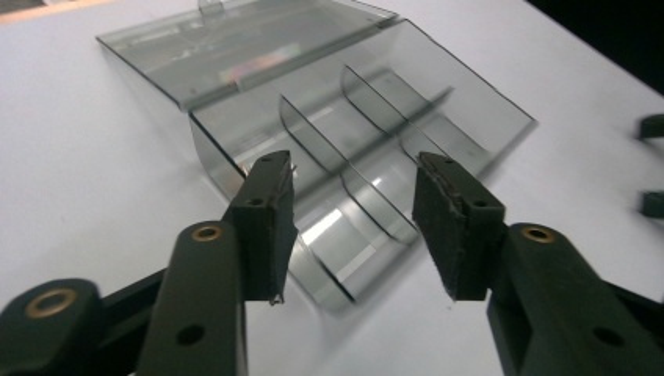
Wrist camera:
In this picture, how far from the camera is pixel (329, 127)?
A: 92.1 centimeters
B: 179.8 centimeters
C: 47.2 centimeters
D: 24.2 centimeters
D: 24.2 centimeters

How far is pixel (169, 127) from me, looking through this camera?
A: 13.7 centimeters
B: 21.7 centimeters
B: 21.7 centimeters

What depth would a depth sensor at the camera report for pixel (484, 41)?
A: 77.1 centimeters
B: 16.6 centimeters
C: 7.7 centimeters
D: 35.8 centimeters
D: 35.8 centimeters

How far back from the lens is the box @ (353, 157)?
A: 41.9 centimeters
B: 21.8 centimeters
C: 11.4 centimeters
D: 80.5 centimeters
B: 21.8 centimeters

